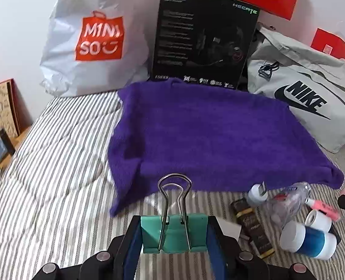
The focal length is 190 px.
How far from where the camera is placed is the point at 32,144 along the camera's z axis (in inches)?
9.74

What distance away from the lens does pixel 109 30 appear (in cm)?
26.4

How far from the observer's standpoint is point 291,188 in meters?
0.199

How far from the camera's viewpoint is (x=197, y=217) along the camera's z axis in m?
0.103

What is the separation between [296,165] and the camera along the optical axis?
270 mm

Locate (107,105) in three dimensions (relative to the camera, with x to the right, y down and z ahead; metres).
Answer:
(-0.124, -0.069, 0.340)

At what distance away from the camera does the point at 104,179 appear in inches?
8.47

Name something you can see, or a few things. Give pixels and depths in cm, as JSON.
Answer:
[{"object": "black box", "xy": [201, 33], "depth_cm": 35.1}, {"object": "striped bed", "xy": [56, 175], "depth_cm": 20.9}, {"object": "purple towel", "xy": [207, 136], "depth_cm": 28.9}, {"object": "green clip", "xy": [174, 233], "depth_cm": 10.1}]

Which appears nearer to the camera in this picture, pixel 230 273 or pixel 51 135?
pixel 230 273

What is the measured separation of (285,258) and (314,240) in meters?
0.042

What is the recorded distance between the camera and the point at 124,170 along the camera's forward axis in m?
0.172

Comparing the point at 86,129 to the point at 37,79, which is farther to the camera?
the point at 37,79

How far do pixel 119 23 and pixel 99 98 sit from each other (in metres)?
0.162

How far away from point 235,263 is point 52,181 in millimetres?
231

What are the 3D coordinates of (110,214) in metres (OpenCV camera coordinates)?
(-0.061, 0.070, 0.163)

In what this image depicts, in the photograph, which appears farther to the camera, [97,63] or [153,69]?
[153,69]

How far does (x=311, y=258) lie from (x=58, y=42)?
0.538m

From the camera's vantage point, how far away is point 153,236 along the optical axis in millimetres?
101
